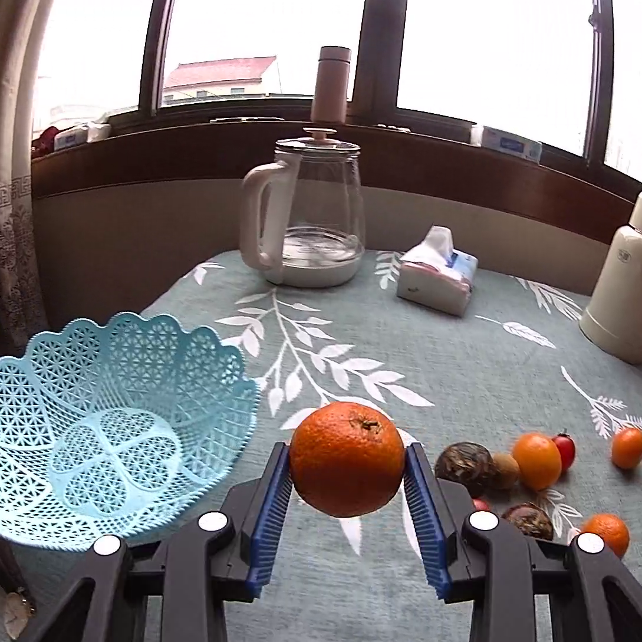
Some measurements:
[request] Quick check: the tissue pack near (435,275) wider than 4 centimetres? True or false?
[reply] true
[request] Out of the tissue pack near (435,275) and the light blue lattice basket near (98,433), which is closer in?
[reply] the light blue lattice basket
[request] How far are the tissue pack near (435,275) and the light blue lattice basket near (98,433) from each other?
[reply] roughly 402 millimetres
